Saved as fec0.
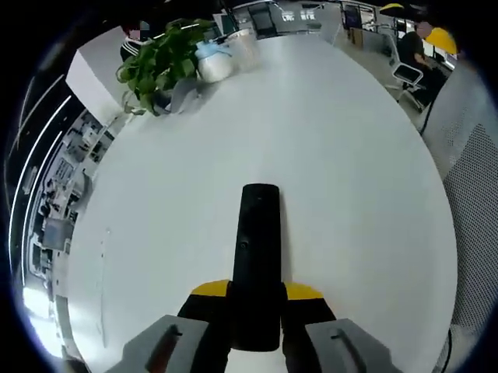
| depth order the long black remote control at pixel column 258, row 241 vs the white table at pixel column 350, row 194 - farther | white table |
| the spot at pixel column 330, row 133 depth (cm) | 19.6 |
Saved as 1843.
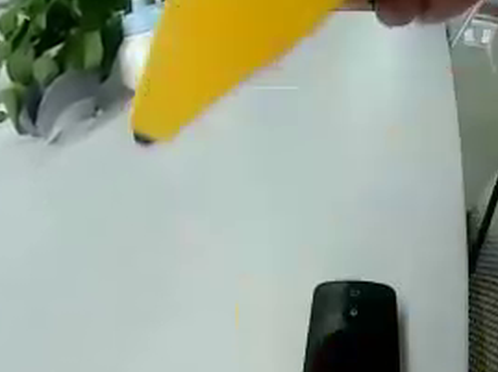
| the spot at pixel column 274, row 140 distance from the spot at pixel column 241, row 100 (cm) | 13.8 |
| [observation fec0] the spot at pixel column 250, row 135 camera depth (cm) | 23.5 |
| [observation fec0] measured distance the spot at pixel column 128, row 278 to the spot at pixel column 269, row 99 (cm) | 41.3 |
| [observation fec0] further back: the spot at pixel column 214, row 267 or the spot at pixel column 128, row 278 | spot at pixel column 128, row 278 |
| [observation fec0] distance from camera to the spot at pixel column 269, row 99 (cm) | 27.4 |
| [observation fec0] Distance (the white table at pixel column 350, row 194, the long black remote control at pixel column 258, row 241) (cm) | 10.8 |
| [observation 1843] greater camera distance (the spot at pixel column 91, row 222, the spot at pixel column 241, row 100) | spot at pixel column 241, row 100 |
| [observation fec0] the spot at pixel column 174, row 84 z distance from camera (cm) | 33.4 |
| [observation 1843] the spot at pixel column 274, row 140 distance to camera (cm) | 35.1 |
